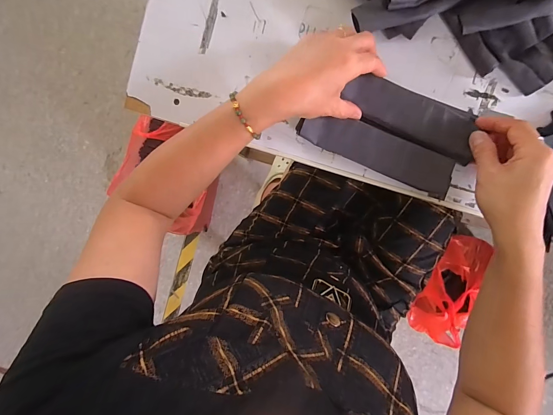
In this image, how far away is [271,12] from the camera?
1.280 feet

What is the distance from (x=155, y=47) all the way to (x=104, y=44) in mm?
1029

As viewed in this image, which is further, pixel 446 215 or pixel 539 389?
pixel 446 215

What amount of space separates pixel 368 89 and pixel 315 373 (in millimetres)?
313

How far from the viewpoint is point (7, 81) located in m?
1.238

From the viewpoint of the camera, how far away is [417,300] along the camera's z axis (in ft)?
2.886

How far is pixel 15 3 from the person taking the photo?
1243mm

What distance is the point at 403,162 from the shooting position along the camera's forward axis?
1.215 feet

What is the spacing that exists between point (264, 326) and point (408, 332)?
110.4cm

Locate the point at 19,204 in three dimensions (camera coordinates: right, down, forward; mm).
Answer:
(-1111, -13, 1290)

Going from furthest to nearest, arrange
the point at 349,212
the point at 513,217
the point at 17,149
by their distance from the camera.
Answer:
the point at 17,149, the point at 349,212, the point at 513,217

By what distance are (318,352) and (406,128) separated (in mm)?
271

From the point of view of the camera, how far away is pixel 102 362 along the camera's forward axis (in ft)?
0.674

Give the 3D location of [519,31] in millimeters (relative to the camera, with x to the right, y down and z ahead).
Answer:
(270, -195, 340)

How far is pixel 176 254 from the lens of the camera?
122.2 centimetres

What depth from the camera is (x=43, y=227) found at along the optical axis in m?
1.310

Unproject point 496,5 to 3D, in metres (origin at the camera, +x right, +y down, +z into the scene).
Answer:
(0.234, -0.214, 0.325)

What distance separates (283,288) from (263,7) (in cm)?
35.1

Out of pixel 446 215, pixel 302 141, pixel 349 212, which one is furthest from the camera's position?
pixel 349 212

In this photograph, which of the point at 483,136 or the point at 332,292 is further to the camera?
the point at 332,292

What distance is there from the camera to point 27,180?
4.156 feet

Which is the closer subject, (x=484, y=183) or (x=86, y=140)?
(x=484, y=183)

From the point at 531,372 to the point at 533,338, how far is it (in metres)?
0.039
